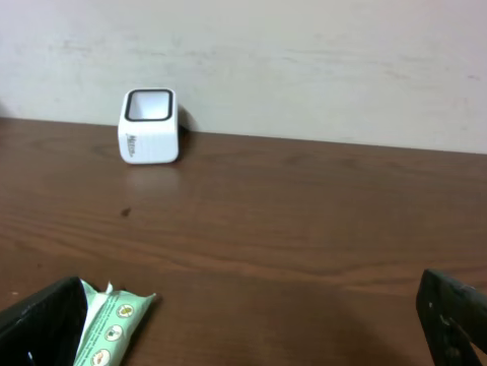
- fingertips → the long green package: 195mm
